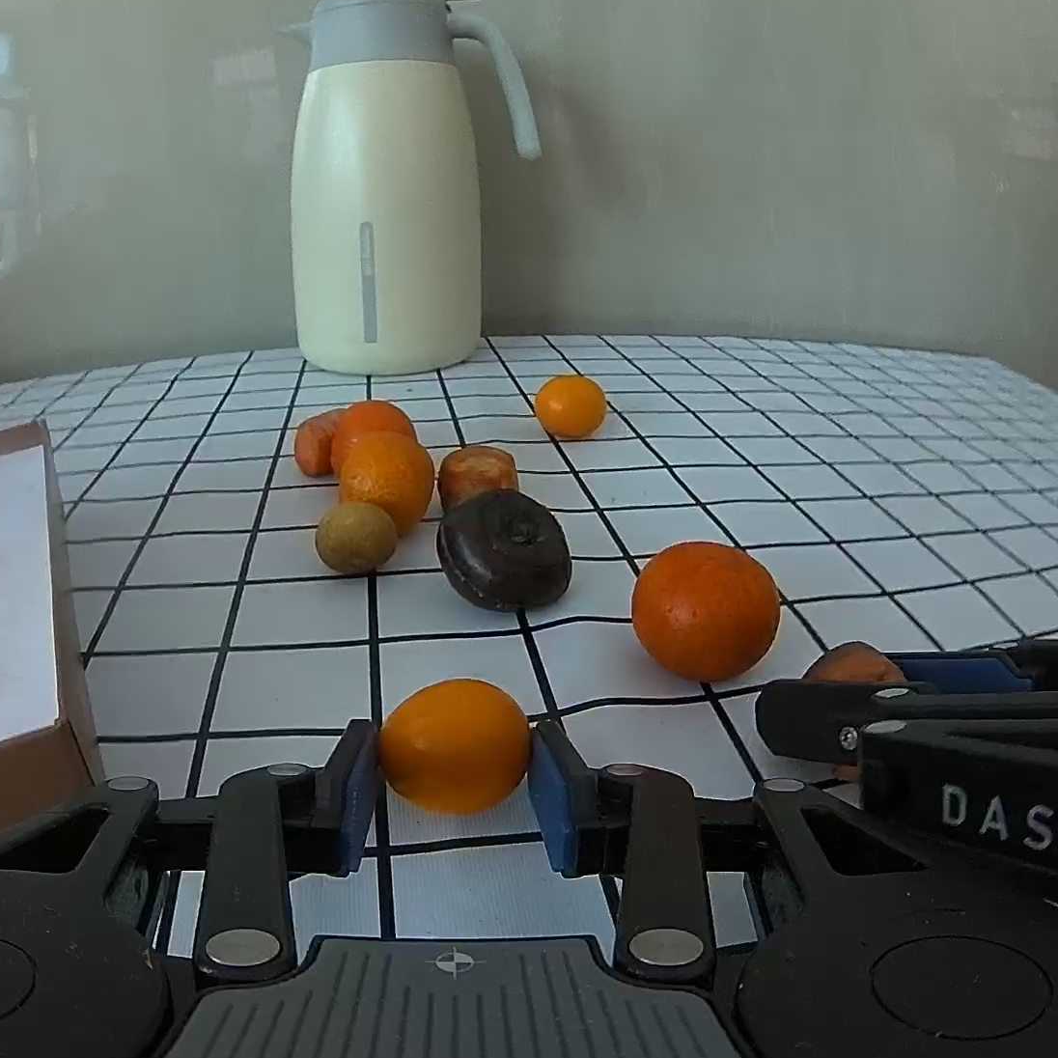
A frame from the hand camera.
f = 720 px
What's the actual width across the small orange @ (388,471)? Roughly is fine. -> approximately 3 centimeters
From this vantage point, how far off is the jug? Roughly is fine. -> approximately 41 centimeters
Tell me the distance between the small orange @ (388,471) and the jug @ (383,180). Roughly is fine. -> approximately 25 centimeters
